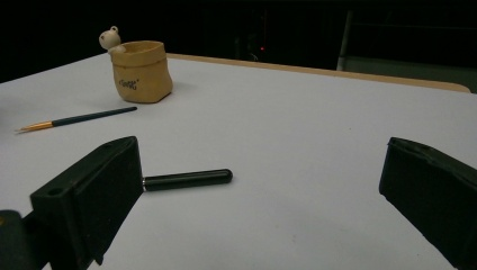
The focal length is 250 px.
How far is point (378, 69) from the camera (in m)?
1.477
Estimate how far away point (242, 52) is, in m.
1.909
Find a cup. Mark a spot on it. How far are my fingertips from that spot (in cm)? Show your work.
Where the fingertips would meet: at (257, 149), depth ≈ 11.2 cm
Cup: at (143, 81), depth ≈ 34.6 cm
Forward = object depth - fingertip depth = 34.6 - 11.2 = 23.4 cm
Right of the fingertips ≈ -14.3 cm
Down from the fingertips ≈ -8.2 cm
Total distance = sqrt(forward^2 + right^2 + down^2) = sqrt(23.4^2 + (-14.3)^2 + (-8.2)^2) = 28.6 cm
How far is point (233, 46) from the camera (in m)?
1.673
